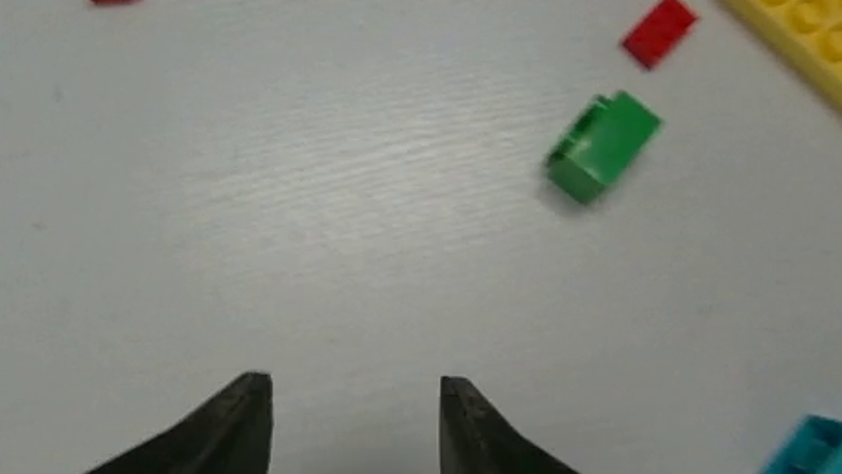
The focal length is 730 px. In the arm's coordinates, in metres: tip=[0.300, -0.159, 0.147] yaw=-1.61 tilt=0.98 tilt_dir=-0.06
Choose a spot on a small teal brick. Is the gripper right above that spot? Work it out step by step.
Small teal brick: pixel (831, 462)
Spot straight below the gripper: (359, 382)
Error right in the image ≈ 0.162 m
Error up in the image ≈ -0.027 m
Image right, in the arm's axes = (cos(yaw), sin(yaw)) = (cos(-1.61), sin(-1.61)) = (-0.039, -0.999)
Image up, in the arm's axes = (-sin(yaw), cos(yaw)) = (0.999, -0.039)
Move = error right * image right + error up * image up = 0.162 * (-0.039, -0.999) + (-0.027) * (0.999, -0.039) = (-0.033, -0.161) m
New position = tip + move = (0.300, -0.159) + (-0.033, -0.161) = (0.267, -0.320) m
Distance to move = sqrt((-0.033)^2 + (-0.161)^2) = 0.164 m
Lined up (within 0.02 m)? 0.164 >= 0.02, so no
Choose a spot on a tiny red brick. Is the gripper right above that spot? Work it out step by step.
Tiny red brick: pixel (669, 23)
Spot straight below the gripper: (359, 382)
Error right in the image ≈ 0.117 m
Error up in the image ≈ 0.136 m
Image right, in the arm's axes = (cos(yaw), sin(yaw)) = (cos(-1.61), sin(-1.61)) = (-0.039, -0.999)
Image up, in the arm's axes = (-sin(yaw), cos(yaw)) = (0.999, -0.039)
Move = error right * image right + error up * image up = 0.117 * (-0.039, -0.999) + 0.136 * (0.999, -0.039) = (0.131, -0.122) m
New position = tip + move = (0.300, -0.159) + (0.131, -0.122) = (0.431, -0.281) m
Distance to move = sqrt(0.131^2 + (-0.122)^2) = 0.179 m
Lined up (within 0.02 m)? 0.179 >= 0.02, so no
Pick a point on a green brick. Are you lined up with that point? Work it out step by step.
Green brick: pixel (607, 135)
Spot straight below the gripper: (359, 382)
Error right in the image ≈ 0.086 m
Error up in the image ≈ 0.085 m
Image right, in the arm's axes = (cos(yaw), sin(yaw)) = (cos(-1.61), sin(-1.61)) = (-0.039, -0.999)
Image up, in the arm's axes = (-sin(yaw), cos(yaw)) = (0.999, -0.039)
Move = error right * image right + error up * image up = 0.086 * (-0.039, -0.999) + 0.085 * (0.999, -0.039) = (0.082, -0.089) m
New position = tip + move = (0.300, -0.159) + (0.082, -0.089) = (0.382, -0.248) m
Distance to move = sqrt(0.082^2 + (-0.089)^2) = 0.121 m
Lined up (within 0.02 m)? 0.121 >= 0.02, so no
